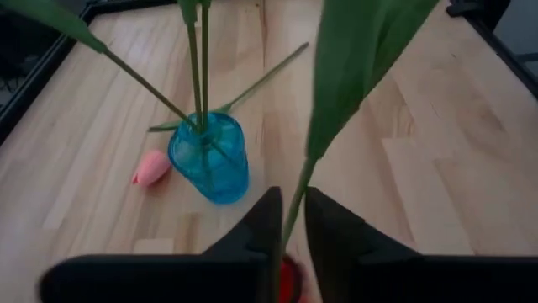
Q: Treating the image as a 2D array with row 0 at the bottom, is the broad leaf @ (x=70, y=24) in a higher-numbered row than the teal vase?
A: Yes
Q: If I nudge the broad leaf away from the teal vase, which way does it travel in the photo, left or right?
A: Left
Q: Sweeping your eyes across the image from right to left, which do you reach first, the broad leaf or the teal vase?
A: The teal vase
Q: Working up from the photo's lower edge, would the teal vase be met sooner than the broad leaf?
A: Yes
